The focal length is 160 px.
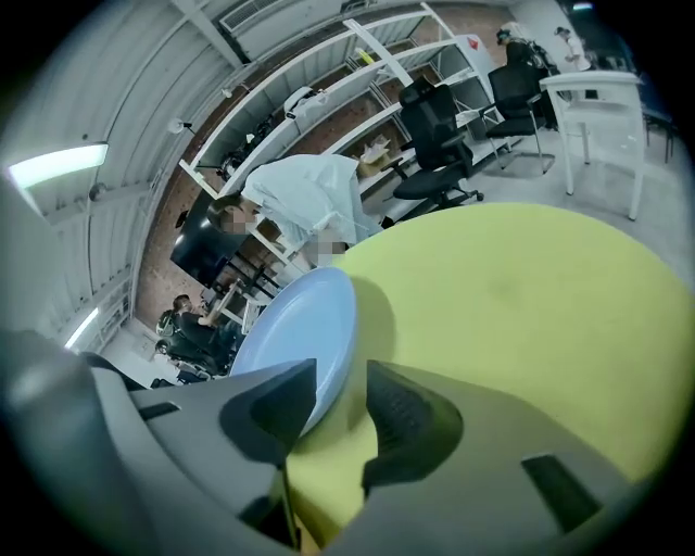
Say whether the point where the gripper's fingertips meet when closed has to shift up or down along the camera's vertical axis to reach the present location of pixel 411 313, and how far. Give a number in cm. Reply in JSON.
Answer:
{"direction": "up", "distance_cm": 2.4}

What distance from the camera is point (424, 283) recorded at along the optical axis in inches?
6.05

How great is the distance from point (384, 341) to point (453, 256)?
11.1 cm

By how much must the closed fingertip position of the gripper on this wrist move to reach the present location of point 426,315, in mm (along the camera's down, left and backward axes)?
(-24, -78, -25)

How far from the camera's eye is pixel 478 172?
4.255 feet

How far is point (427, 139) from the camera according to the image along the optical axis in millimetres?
934

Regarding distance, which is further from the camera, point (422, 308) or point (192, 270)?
point (192, 270)

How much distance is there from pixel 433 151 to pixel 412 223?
4.236 ft

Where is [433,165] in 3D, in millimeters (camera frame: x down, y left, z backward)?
(-933, -722, -1058)

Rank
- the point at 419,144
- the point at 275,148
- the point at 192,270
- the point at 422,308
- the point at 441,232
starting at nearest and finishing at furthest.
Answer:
the point at 422,308
the point at 441,232
the point at 419,144
the point at 275,148
the point at 192,270

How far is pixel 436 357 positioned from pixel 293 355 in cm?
17.6

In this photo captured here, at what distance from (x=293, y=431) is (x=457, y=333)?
12.5 cm

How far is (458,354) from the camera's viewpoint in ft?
0.311

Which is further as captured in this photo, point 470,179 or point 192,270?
point 192,270

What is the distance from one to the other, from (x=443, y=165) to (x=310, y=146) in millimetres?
1427

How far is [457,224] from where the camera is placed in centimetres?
17.2

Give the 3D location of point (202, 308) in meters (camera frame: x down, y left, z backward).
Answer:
(0.417, 2.170, -2.054)

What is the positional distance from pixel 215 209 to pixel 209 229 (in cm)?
116.2

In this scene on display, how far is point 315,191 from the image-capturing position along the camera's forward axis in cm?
71.6

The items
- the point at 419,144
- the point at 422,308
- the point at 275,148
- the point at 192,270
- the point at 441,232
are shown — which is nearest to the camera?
the point at 422,308

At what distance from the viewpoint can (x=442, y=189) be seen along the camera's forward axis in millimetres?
839

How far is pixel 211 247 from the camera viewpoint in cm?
159.6

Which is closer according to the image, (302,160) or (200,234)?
(302,160)

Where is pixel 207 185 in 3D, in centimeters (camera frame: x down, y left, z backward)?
(-87.1, 122.0, -109.7)

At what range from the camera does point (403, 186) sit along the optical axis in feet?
3.639

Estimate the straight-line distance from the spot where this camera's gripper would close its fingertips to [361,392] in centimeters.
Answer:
5.0

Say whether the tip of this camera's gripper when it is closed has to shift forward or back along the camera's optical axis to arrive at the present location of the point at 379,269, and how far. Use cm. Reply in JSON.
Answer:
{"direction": "forward", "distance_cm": 10.9}
